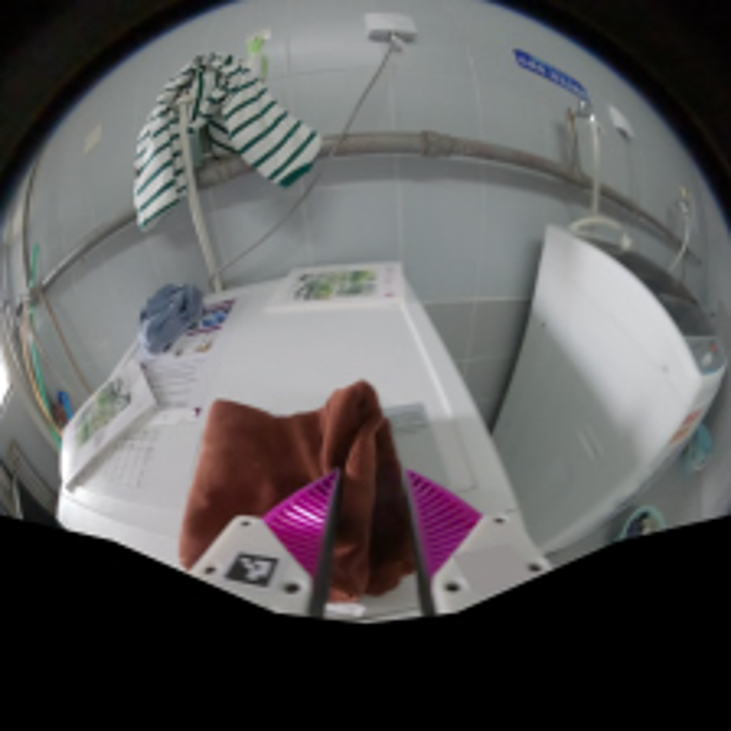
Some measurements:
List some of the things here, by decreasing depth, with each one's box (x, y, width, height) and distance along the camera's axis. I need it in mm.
- blue cloth: [137, 284, 65, 72], 448 mm
- gray pipe: [39, 131, 643, 159], 383 mm
- white washing machine: [59, 281, 479, 339], 365 mm

